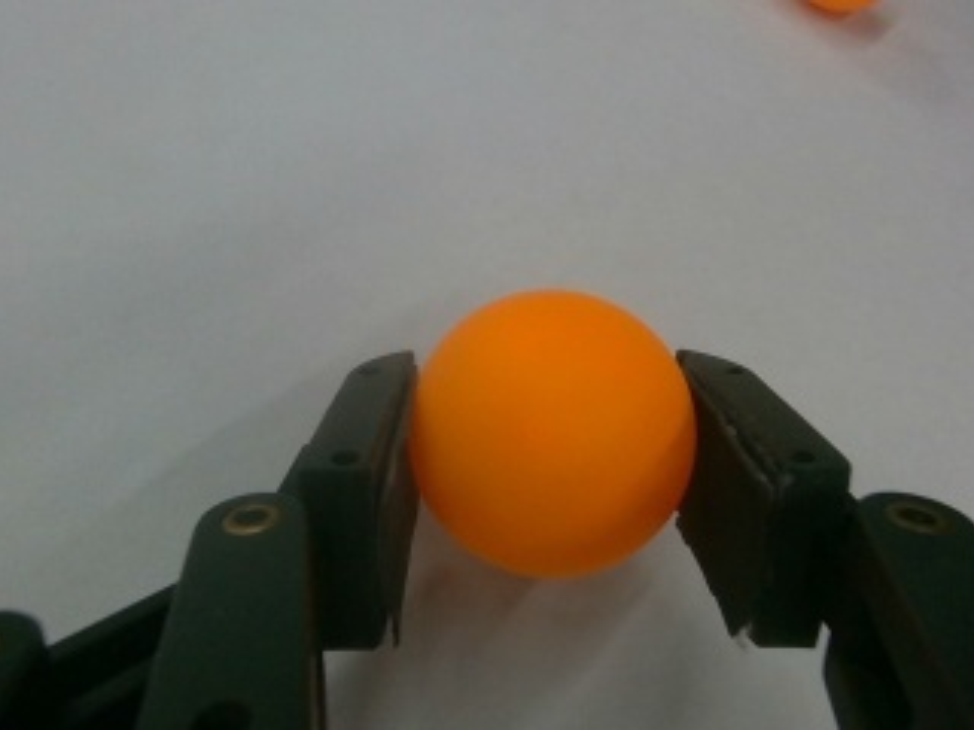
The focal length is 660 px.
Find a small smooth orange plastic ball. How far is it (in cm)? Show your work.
Location: (555, 415)
Endpoints: (412, 434), (695, 434)
Size in pixels = 695 - 412 = 283 px
Real size ≈ 3.6 cm
Distance from the camera = focal length · real size / size in pixels = 660 · 3.6 / 283 = 8.4 cm
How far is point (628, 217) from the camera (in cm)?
16.6
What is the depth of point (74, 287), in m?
0.129
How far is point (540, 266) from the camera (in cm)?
15.2
